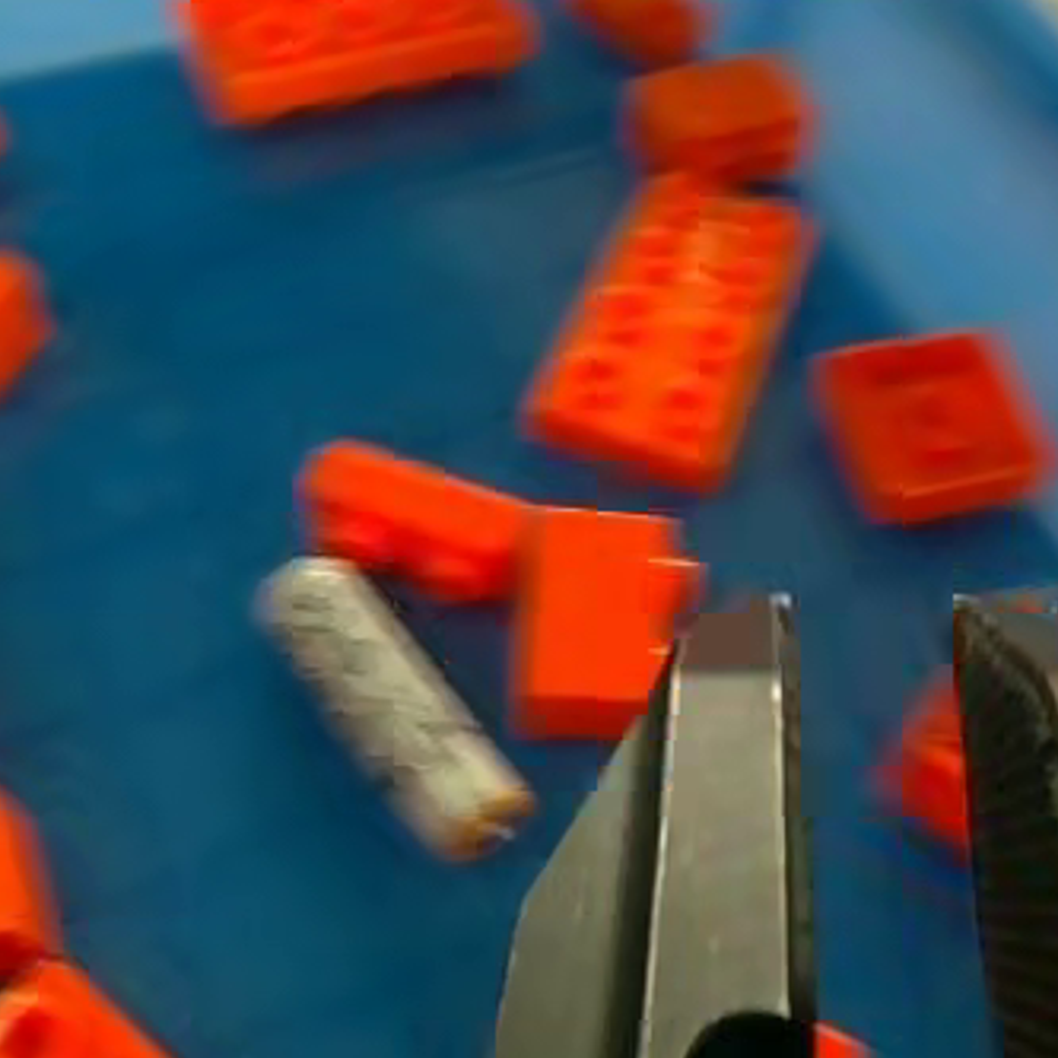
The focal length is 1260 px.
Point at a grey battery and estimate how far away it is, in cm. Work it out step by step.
Pixel: (386, 710)
Edge pixels: (282, 565), (494, 843)
Size in pixels = √((494 - 282)² + (843 - 565)²) = 350 px
True size ≈ 5.0 cm
Depth = focal length · true size / size in pixels = 1260 · 5.0 / 350 = 18.0 cm
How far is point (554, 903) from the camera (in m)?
0.07
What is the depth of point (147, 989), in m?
0.16
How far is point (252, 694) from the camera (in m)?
0.18
